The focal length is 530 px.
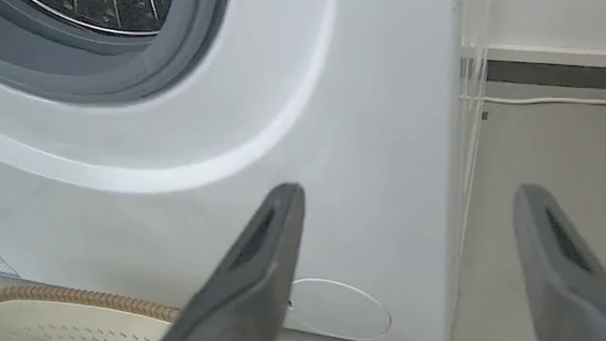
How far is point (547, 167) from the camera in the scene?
0.724 m

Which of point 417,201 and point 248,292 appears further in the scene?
point 417,201

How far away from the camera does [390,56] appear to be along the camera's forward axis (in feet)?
0.970

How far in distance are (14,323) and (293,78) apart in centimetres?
39.7

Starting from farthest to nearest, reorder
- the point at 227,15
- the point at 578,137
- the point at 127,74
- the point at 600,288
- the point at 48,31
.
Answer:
the point at 578,137 → the point at 48,31 → the point at 127,74 → the point at 227,15 → the point at 600,288

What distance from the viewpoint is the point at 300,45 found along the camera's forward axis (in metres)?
0.335

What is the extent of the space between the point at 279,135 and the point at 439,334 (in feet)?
0.866

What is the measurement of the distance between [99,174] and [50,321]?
0.543 feet

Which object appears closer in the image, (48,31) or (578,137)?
(48,31)

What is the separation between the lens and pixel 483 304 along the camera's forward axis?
59.7cm

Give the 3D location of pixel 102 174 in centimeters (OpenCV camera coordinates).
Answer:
(-17.4, 0.3, 49.9)

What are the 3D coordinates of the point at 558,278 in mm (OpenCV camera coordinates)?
(41, 17, 79)

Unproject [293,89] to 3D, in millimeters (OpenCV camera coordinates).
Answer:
(-6, -55, 360)

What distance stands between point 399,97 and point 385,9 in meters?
0.057

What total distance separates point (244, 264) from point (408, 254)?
34.5 centimetres

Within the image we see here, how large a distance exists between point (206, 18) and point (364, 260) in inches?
8.96

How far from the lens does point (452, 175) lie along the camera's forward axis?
1.155 ft

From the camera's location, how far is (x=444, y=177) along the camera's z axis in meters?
0.346

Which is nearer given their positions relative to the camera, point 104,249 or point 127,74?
point 127,74

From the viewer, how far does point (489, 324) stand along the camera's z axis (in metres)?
0.577

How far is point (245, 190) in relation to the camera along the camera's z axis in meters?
0.429

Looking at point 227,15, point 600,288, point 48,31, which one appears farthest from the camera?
point 48,31

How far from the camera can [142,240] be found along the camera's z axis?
1.773 ft
